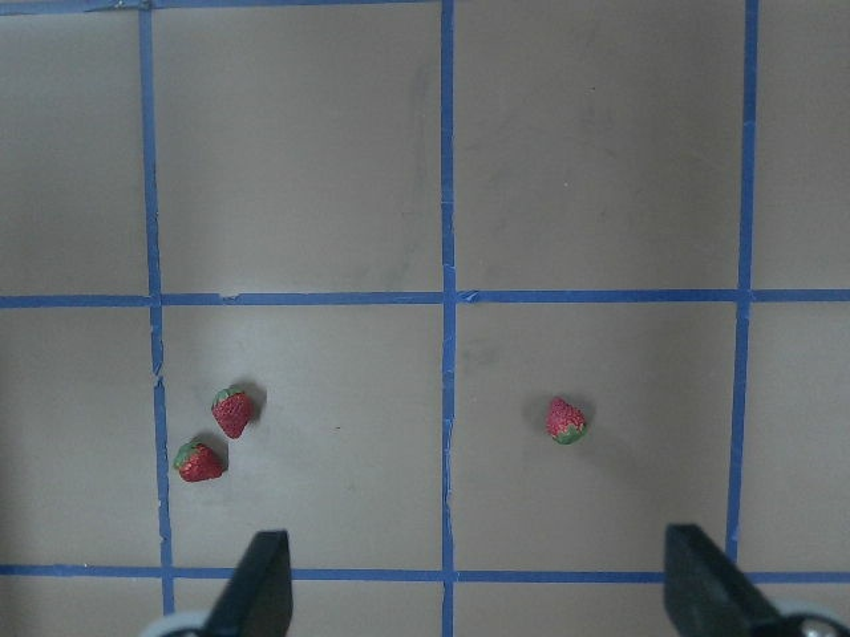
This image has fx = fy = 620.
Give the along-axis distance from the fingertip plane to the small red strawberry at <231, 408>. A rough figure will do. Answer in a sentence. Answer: Measured along the approach axis, the fingertips are short of the small red strawberry at <231, 408> by 32 cm.
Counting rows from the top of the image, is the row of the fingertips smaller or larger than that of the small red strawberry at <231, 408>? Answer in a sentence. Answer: The row number is larger for the fingertips.
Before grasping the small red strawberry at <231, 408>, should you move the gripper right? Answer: no
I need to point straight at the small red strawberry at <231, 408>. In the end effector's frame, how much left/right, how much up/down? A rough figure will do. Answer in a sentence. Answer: To line the gripper up with the small red strawberry at <231, 408> in its own frame, it should move 17 cm to the left and 5 cm down.
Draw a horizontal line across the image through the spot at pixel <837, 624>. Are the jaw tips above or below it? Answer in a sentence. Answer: The jaw tips appear above the spot at pixel <837, 624> in the image.
